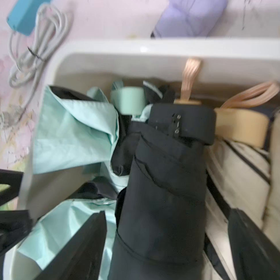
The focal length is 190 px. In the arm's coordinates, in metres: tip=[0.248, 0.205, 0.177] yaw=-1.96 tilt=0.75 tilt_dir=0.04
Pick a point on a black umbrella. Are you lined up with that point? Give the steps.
Black umbrella: at (160, 197)
Where the gripper would land if lowered vertically: (175, 213)
Error right in the image: about -0.008 m
Error up in the image: about 0.009 m
Image right, in the arm's axes = (cos(yaw), sin(yaw)) = (cos(-1.96), sin(-1.96)) = (-0.379, -0.925)
Image up, in the arm's axes = (-sin(yaw), cos(yaw)) = (0.925, -0.379)
Move = error right * image right + error up * image up = -0.008 * (-0.379, -0.925) + 0.009 * (0.925, -0.379) = (0.011, 0.004) m
Target = tip + move = (0.248, 0.205) + (0.011, 0.004) = (0.259, 0.209) m
Distance to move = sqrt(0.011^2 + 0.004^2) = 0.012 m
Lined up (within 0.02 m)? 0.012 < 0.02, so yes
